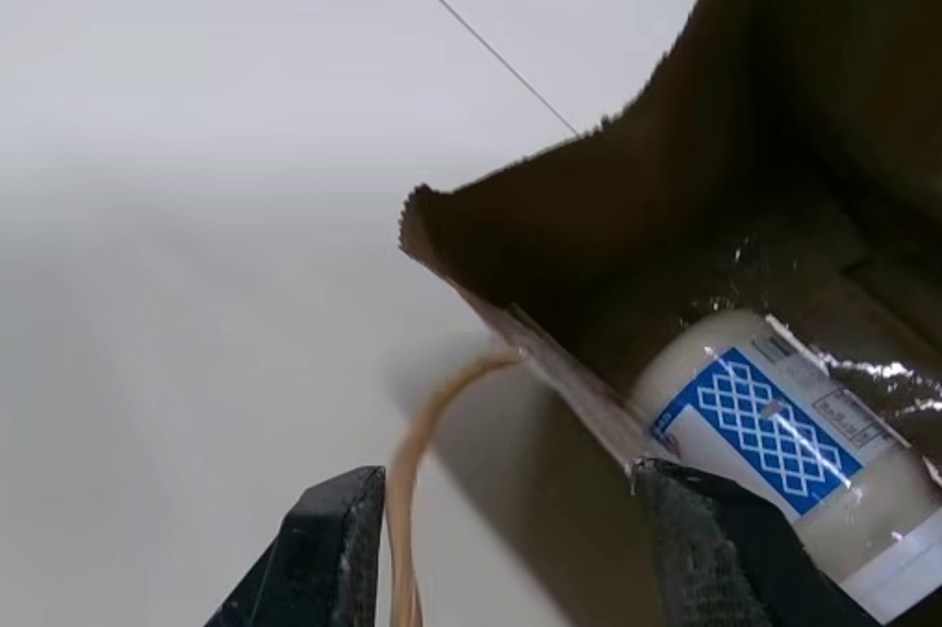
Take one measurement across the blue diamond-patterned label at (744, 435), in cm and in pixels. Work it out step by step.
Physical size ≈ 3.9 cm
Edges: (689, 385), (818, 502)
Apparent size = √((818 − 689)² + (502 − 385)²) = 174 px
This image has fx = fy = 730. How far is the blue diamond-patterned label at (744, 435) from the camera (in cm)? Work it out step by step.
Distance = focal length × physical size ÷ apparent size = 730 × 3.9 ÷ 174 = 16.4 cm
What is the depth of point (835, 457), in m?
0.162
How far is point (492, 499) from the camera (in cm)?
20.3
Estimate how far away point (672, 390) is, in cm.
17.8
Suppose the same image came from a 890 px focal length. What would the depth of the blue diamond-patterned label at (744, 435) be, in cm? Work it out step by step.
Distance = focal length × physical size ÷ apparent size = 890 × 3.9 ÷ 174 = 19.9 cm
